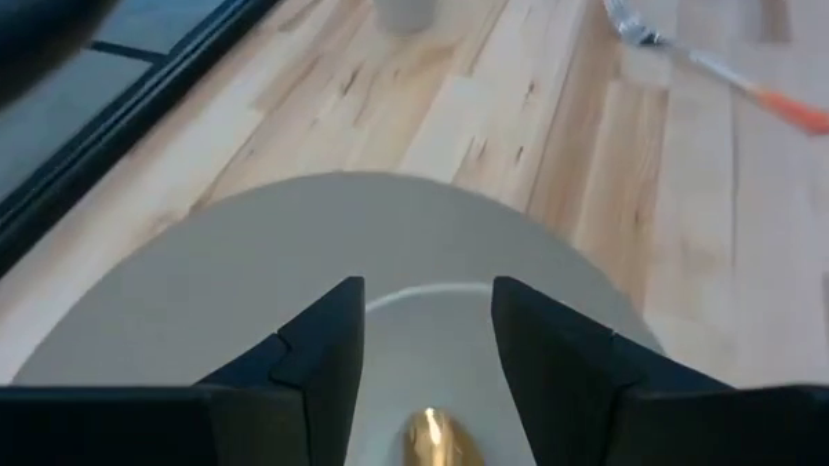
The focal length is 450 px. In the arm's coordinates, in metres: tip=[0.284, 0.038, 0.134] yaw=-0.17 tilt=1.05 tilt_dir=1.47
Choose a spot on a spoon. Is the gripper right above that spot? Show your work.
Spoon: pixel (437, 444)
Spot straight below the gripper: (451, 441)
Offset right in the picture ≈ -0.007 m
Offset up in the picture ≈ -0.001 m
Picture right, in the arm's axes = (cos(yaw), sin(yaw)) = (cos(-0.17), sin(-0.17)) = (0.986, -0.169)
Picture up, in the arm's axes = (-sin(yaw), cos(yaw)) = (0.169, 0.986)
Move = offset right × picture right + offset up × picture up = -0.007 × (0.986, -0.169) + (-0.001) × (0.169, 0.986) = (-0.007, 0.000) m
Goal = tip + move = (0.284, 0.038) + (-0.007, 0.000) = (0.277, 0.038) m
Distance to move = √((-0.007)² + 0.000²) = 0.007 m
Lined up (within 0.02 m)? 0.007 < 0.02, so yes
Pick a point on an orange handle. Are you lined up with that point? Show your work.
Orange handle: pixel (806, 116)
Spot straight below the gripper: (451, 441)
Offset right in the picture ≈ 0.275 m
Offset up in the picture ≈ 0.207 m
Picture right, in the arm's axes = (cos(yaw), sin(yaw)) = (cos(-0.17), sin(-0.17)) = (0.986, -0.169)
Picture up, in the arm's axes = (-sin(yaw), cos(yaw)) = (0.169, 0.986)
Move = offset right × picture right + offset up × picture up = 0.275 × (0.986, -0.169) + 0.207 × (0.169, 0.986) = (0.306, 0.158) m
Goal = tip + move = (0.284, 0.038) + (0.306, 0.158) = (0.590, 0.196) m
Distance to move = √(0.306² + 0.158²) = 0.344 m
Lined up (within 0.02 m)? 0.344 ≥ 0.02, so no
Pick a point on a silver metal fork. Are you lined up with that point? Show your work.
Silver metal fork: pixel (640, 36)
Spot straight below the gripper: (451, 441)
Offset right in the picture ≈ 0.199 m
Offset up in the picture ≈ 0.326 m
Picture right, in the arm's axes = (cos(yaw), sin(yaw)) = (cos(-0.17), sin(-0.17)) = (0.986, -0.169)
Picture up, in the arm's axes = (-sin(yaw), cos(yaw)) = (0.169, 0.986)
Move = offset right × picture right + offset up × picture up = 0.199 × (0.986, -0.169) + 0.326 × (0.169, 0.986) = (0.251, 0.288) m
Goal = tip + move = (0.284, 0.038) + (0.251, 0.288) = (0.535, 0.326) m
Distance to move = √(0.251² + 0.288²) = 0.382 m
Lined up (within 0.02 m)? 0.382 ≥ 0.02, so no
